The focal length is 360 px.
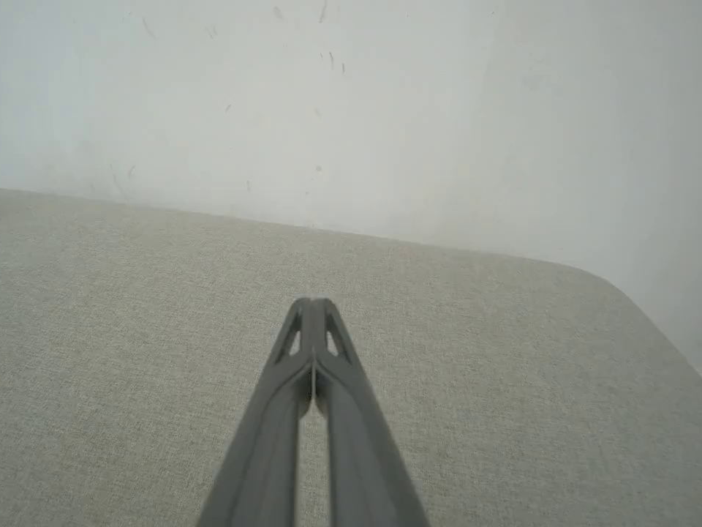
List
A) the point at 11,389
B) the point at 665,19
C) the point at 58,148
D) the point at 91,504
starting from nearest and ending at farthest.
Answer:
the point at 91,504, the point at 11,389, the point at 665,19, the point at 58,148

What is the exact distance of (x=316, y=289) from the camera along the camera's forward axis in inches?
14.05

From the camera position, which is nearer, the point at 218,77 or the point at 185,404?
the point at 185,404

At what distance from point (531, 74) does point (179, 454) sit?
23.21 inches

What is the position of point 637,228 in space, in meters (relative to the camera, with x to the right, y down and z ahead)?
(0.448, -0.055, 0.597)

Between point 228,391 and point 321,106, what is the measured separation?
0.45m

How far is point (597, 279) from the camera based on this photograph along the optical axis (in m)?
0.51

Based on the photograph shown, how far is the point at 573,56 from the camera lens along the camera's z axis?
49.7cm

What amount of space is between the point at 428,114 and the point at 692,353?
0.67m

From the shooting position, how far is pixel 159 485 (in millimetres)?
191

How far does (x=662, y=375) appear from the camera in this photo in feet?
1.10

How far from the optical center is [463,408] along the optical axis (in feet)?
0.87

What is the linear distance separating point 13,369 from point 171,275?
0.15 meters

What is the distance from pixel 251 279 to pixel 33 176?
24.87 inches

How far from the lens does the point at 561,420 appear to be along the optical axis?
27.0 centimetres

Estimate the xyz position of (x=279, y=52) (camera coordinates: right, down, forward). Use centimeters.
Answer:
(-10.2, -29.9, 52.2)

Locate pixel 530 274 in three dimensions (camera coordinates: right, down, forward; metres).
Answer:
(0.219, 0.014, 0.460)

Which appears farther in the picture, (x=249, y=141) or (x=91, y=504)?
(x=249, y=141)

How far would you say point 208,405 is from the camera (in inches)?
9.17

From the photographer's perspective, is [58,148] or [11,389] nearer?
[11,389]

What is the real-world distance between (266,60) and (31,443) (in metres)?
0.53

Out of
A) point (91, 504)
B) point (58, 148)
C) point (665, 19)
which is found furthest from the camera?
point (58, 148)

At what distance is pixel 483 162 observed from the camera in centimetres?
57.1
